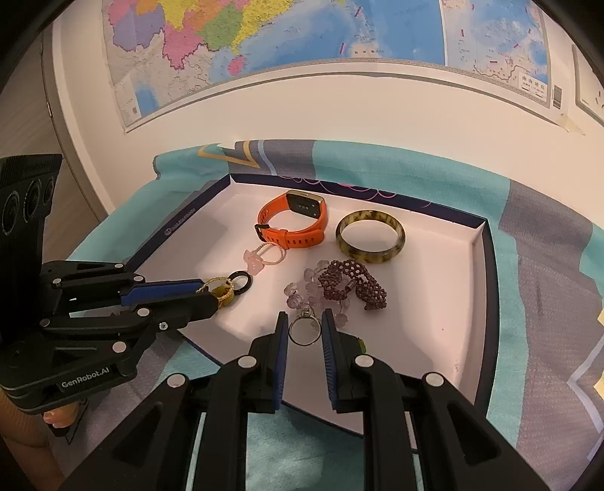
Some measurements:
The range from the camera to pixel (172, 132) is 39.2 centimetres.
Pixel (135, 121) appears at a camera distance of 41.5 centimetres.
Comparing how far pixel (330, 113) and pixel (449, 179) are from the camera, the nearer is pixel (449, 179).
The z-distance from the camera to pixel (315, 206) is 21.5 centimetres.
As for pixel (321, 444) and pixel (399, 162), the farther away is pixel (399, 162).
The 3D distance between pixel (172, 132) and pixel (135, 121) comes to 19.1 centimetres.
